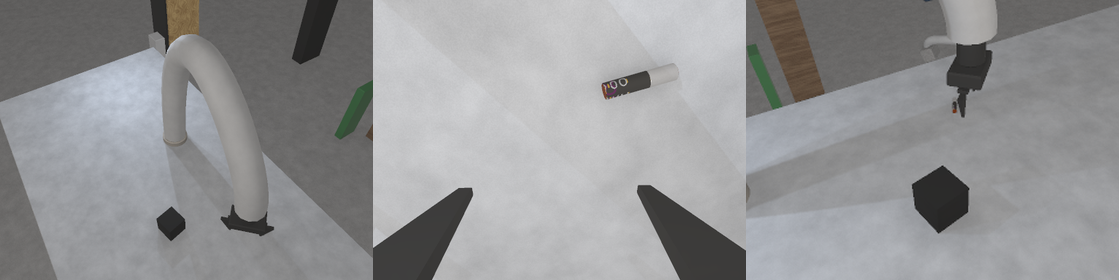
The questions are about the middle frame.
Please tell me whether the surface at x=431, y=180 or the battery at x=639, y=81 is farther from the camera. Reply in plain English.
Of the surface at x=431, y=180 and the battery at x=639, y=81, the one with the larger depth is the surface at x=431, y=180.
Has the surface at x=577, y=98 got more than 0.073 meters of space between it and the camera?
Yes
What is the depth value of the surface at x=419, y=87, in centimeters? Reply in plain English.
The distance between the lens and the surface at x=419, y=87 is 13.4 centimeters.
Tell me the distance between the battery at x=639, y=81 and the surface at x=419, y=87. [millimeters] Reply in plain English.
The surface at x=419, y=87 lies at a distance from the battery at x=639, y=81 of about 132 millimeters.
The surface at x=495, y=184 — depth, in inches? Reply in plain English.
The camera is separated from the surface at x=495, y=184 by 6.5 inches.
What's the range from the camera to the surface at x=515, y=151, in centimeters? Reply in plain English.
The surface at x=515, y=151 has a depth from the camera of 15.4 centimeters.
